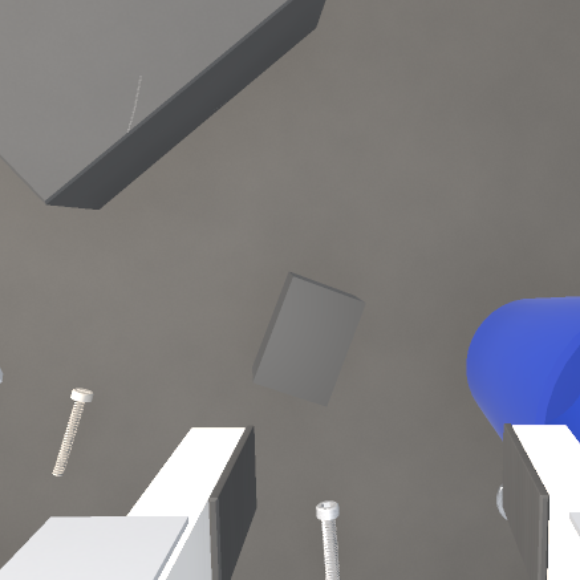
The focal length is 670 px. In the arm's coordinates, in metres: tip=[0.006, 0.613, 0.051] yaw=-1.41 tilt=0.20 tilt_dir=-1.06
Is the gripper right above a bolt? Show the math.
Bolt: pixel (329, 536)
Where the gripper would land: (326, 368)
Offset right in the picture ≈ 0.003 m
Offset up in the picture ≈ -0.073 m
Picture right, in the arm's axes = (cos(yaw), sin(yaw)) = (cos(-1.41), sin(-1.41)) = (0.160, -0.987)
Picture up, in the arm's axes = (-sin(yaw), cos(yaw)) = (0.987, 0.160)
Move = offset right × picture right + offset up × picture up = 0.003 × (0.160, -0.987) + (-0.073) × (0.987, 0.160) = (-0.072, -0.015) m
New position = tip + move = (0.006, 0.613) + (-0.072, -0.015) = (-0.066, 0.598) m
Length of the move = √((-0.072)² + (-0.015)²) = 0.074 m
Lined up (within 0.02 m)? 0.074 ≥ 0.02, so no
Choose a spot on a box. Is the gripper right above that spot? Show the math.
Box: pixel (120, 48)
Where the gripper would land: (326, 368)
Offset right in the picture ≈ -0.061 m
Offset up in the picture ≈ 0.104 m
Picture right, in the arm's axes = (cos(yaw), sin(yaw)) = (cos(-1.41), sin(-1.41)) = (0.160, -0.987)
Picture up, in the arm's axes = (-sin(yaw), cos(yaw)) = (0.987, 0.160)
Move = offset right × picture right + offset up × picture up = -0.061 × (0.160, -0.987) + 0.104 × (0.987, 0.160) = (0.093, 0.077) m
New position = tip + move = (0.006, 0.613) + (0.093, 0.077) = (0.099, 0.690) m
Length of the move = √(0.093² + 0.077²) = 0.121 m
Lined up (within 0.02 m)? 0.121 ≥ 0.02, so no
